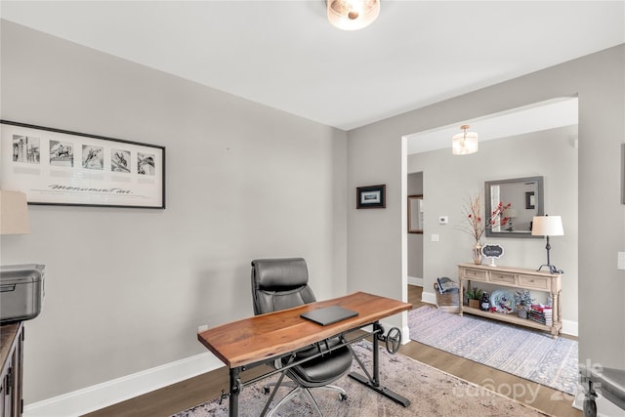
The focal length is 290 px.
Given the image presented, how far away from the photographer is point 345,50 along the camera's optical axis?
7.02 ft

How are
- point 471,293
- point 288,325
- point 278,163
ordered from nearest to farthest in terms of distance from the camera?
point 288,325 → point 278,163 → point 471,293

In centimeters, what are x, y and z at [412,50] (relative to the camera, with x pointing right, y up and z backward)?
(73, 116, -213)

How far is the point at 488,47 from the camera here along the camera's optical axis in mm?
2088

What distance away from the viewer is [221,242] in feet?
9.09

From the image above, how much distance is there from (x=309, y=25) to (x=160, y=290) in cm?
229

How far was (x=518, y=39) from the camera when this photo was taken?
6.54 feet

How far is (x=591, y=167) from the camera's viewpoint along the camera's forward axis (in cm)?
213

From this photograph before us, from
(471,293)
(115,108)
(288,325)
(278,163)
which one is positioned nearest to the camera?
(288,325)

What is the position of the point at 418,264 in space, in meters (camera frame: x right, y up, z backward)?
(2.17, -1.14, -5.95)

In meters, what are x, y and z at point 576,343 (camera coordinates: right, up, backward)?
(2.95, -1.50, -3.24)

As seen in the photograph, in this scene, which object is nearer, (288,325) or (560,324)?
(288,325)

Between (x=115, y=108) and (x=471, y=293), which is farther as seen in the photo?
(x=471, y=293)

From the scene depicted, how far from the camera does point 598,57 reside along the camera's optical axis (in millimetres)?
2117

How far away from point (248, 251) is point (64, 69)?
2.00m

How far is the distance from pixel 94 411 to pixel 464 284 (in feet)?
14.9

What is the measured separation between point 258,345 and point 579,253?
7.94 ft

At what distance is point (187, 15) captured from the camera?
178 cm

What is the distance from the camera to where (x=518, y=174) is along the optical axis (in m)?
4.02

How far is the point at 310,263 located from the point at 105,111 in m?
2.46

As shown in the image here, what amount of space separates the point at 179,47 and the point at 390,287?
10.2 feet

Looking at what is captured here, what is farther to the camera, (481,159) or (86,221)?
(481,159)

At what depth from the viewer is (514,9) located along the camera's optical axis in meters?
1.72
